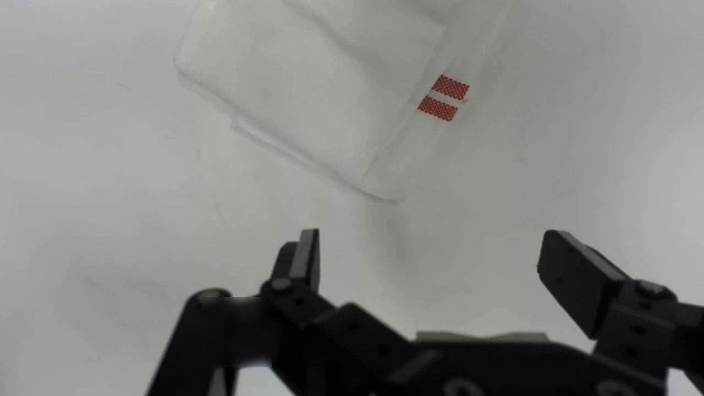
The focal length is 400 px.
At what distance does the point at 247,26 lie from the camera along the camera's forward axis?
0.263 m

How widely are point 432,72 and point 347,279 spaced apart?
173 mm

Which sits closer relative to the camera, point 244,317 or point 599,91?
point 244,317

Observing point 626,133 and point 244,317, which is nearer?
point 244,317

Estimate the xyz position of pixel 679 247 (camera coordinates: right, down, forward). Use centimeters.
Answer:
(22.6, 3.3, 28.1)

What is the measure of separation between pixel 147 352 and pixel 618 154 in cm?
43.9

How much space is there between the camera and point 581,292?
135 mm

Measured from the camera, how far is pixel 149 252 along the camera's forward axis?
0.351 metres

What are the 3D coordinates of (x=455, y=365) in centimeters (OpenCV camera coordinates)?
(1.9, 3.2, 7.8)

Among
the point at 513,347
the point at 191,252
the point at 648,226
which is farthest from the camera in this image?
the point at 191,252

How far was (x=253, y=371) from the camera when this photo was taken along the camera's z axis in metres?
0.387

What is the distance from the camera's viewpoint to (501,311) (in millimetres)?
321

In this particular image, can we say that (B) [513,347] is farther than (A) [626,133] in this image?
No

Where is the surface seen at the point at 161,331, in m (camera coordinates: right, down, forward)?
(-0.184, 0.126, 0.385)

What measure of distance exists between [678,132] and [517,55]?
0.369ft

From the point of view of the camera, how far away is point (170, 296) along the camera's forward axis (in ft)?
1.202

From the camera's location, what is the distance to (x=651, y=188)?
0.880 ft

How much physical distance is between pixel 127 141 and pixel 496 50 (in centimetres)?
27.5

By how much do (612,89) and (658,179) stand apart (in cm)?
7.0

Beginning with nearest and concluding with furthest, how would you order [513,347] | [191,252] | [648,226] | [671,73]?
[513,347], [671,73], [648,226], [191,252]

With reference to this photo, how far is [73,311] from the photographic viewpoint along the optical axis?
392 mm

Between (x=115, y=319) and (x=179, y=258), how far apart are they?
0.359 ft

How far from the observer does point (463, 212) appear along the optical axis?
0.294 meters
